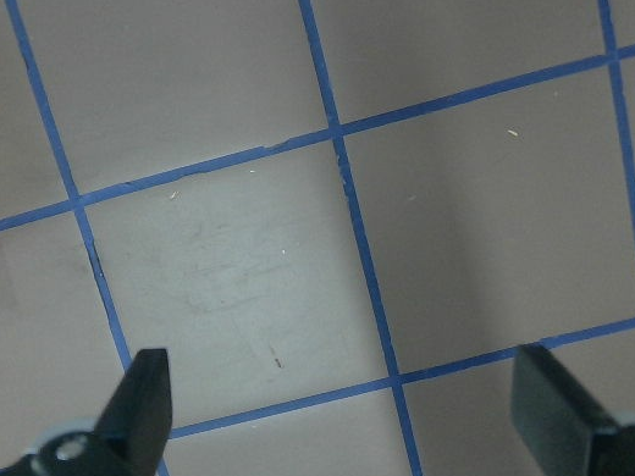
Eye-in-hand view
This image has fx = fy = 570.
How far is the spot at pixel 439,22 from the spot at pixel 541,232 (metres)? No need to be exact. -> 0.20 m
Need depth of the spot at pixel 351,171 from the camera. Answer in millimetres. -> 501 mm
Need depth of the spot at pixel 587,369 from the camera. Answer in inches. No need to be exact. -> 21 in
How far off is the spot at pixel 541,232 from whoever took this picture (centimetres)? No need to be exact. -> 52 cm
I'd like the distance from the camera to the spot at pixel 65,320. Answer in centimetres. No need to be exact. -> 53 cm
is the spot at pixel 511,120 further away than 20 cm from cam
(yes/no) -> Yes
